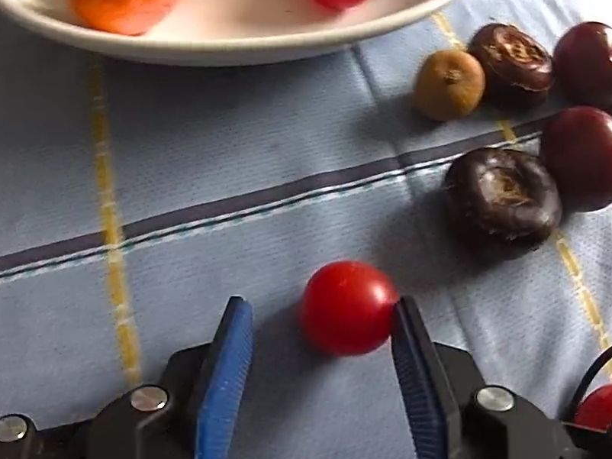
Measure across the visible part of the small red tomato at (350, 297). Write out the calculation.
Actual size ≈ 2.7 cm
Opposite edges: (337, 357), (358, 261)
Size in the image = √((358 − 337)² + (357 − 261)²) = 98 px
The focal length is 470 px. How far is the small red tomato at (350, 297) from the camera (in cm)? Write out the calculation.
Depth = focal length × actual size / size in the image = 470 × 2.7 / 98 = 12.9 cm
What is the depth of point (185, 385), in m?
0.085
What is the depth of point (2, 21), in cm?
18.1
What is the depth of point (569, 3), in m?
0.237
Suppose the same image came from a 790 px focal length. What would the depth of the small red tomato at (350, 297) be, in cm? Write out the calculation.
Depth = focal length × actual size / size in the image = 790 × 2.7 / 98 = 21.8 cm
